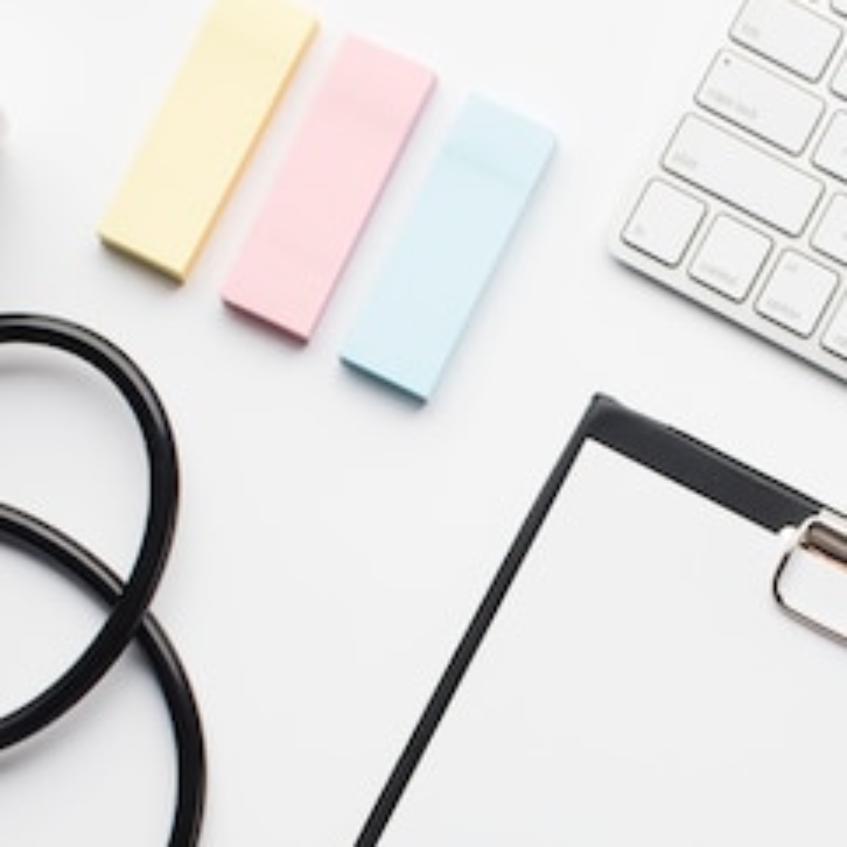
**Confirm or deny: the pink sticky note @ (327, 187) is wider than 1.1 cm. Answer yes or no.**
Yes.

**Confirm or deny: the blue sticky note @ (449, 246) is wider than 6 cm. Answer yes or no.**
No.

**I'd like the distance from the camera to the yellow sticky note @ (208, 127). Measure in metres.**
0.780 m.

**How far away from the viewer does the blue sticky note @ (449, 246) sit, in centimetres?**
77.7 cm.

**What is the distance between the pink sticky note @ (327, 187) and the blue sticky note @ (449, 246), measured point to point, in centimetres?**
3.5 cm.

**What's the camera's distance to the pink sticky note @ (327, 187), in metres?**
0.778 m.

